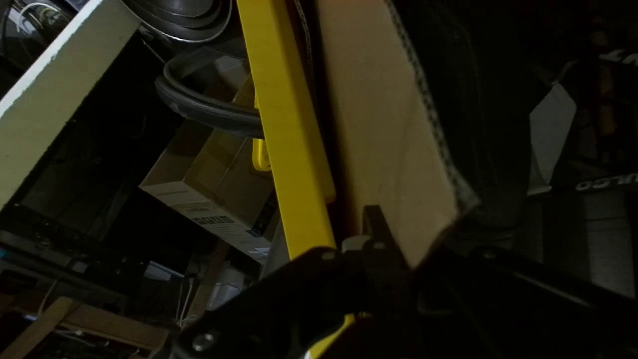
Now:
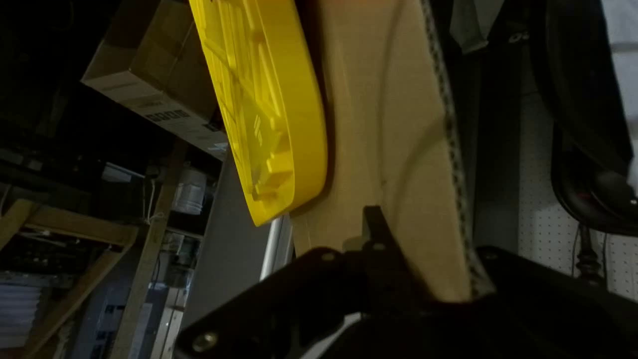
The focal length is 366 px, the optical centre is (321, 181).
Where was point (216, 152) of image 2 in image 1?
[256, 255]
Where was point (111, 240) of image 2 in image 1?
[140, 343]
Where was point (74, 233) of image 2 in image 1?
[105, 334]
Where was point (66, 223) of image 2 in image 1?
[99, 323]
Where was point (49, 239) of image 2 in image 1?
[81, 338]
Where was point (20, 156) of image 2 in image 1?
[69, 258]
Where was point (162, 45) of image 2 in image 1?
[216, 157]
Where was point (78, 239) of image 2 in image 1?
[107, 341]
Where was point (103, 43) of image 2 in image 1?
[166, 152]
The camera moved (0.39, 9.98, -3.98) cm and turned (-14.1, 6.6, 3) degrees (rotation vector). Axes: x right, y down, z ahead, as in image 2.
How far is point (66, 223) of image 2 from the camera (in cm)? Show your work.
Same point in image 1: (99, 323)
Lens distortion: small
Corrected for the turn = (99, 323) rotated by (14.1, -6.6, -3) degrees = (60, 246)
Disparity in y = 246 − 223 = 23 px
Pixels from centre = 246 − 181 = 65 px
Depth = (focal length × move down − pixels from centre × move ahead) / disparity = (366 × 9.98 − 65 × (-3.98)) / 23 = (3652.68 − (-258.7)) / 23 = 3911.38 / 23 = 170.1 cm
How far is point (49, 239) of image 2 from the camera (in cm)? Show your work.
Same point in image 1: (81, 338)
Lens distortion: small
Corrected for the turn = (81, 338) rotated by (14.1, -6.6, -3) degrees = (44, 261)
Disparity in y = 261 − 239 = 22 px
Pixels from centre = 261 − 181 = 80 px
Depth = (focal length × move down − pixels from centre × move ahead) / disparity = (366 × 9.98 − 80 × (-3.98)) / 22 = (3652.68 − (-318.4)) / 22 = 3971.08 / 22 = 180.5 cm
